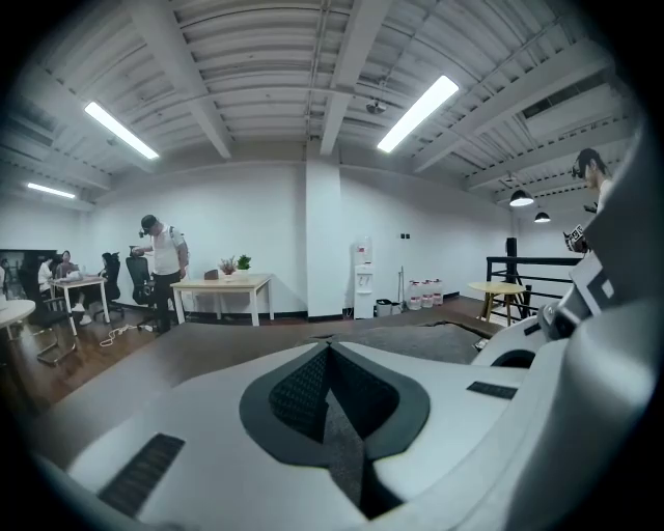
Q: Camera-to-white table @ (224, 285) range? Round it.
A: 5ft
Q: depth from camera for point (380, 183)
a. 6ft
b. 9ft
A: b. 9ft
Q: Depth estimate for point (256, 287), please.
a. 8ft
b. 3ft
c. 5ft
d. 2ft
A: c. 5ft
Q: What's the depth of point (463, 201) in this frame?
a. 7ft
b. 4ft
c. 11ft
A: c. 11ft
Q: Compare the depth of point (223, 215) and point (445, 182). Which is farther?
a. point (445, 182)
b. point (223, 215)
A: a. point (445, 182)
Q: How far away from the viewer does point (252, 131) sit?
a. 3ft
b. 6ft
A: b. 6ft
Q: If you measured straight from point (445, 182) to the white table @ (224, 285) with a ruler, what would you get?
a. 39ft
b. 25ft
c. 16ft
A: c. 16ft
